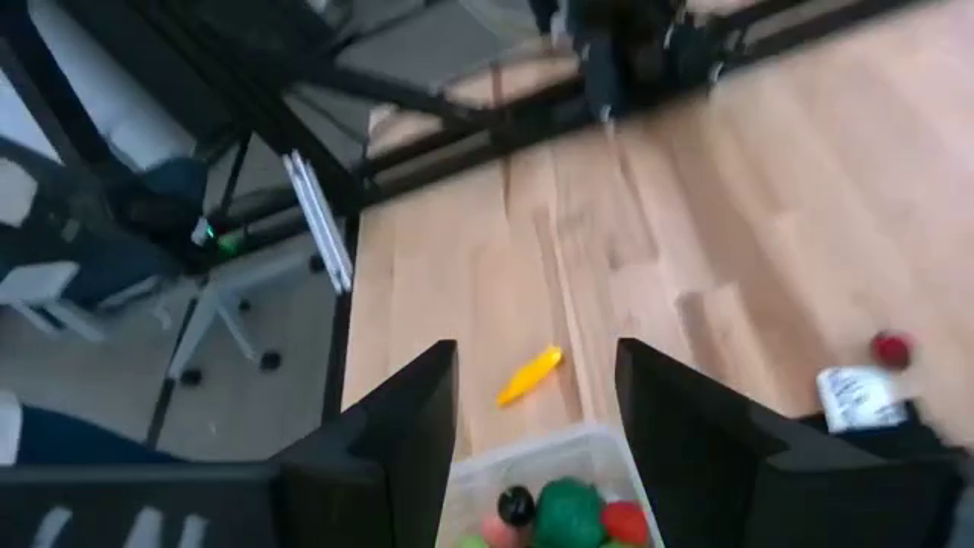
the red cherry @ (891, 343) left-right offset from the jaws (centimeters) ... 23.6 to the right
distance, fingertips to the red berry @ (624, 518) (centimeters) ... 22.4
fingers to the red cherry @ (891, 343) forward along the gripper's pointing direction (centimeters) ... 17.6
